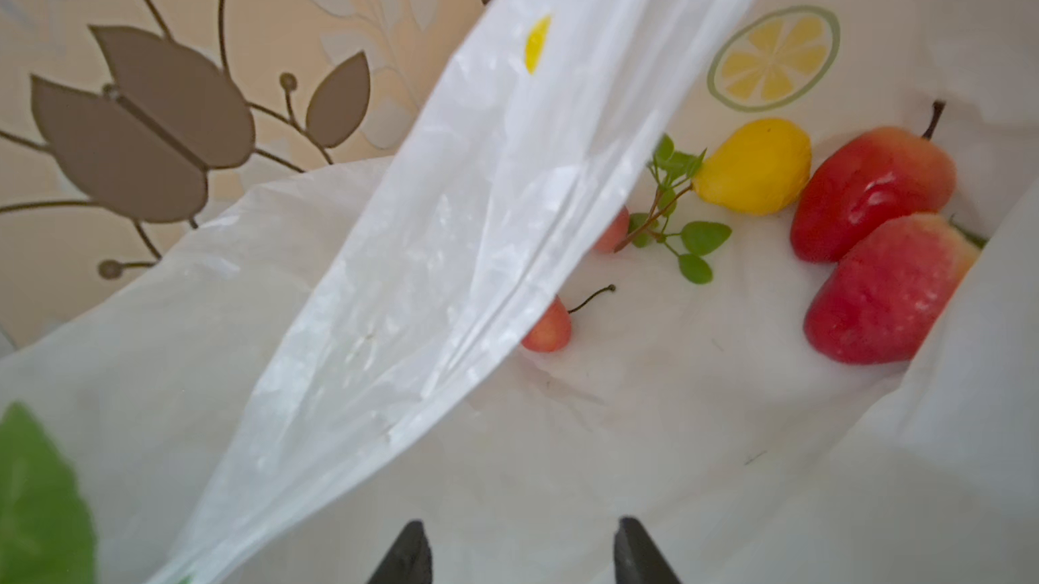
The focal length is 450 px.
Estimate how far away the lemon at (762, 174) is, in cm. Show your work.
Actual size ≈ 5.0 cm
Edges: (728, 140), (790, 203)
Size in the image = √((790 − 728)² + (203 − 140)²) = 88 px
Distance = focal length × actual size ÷ size in the image = 450 × 5.0 ÷ 88 = 25.6 cm
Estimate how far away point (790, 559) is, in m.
0.19
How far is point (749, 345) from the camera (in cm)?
24.8
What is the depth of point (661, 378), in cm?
26.1
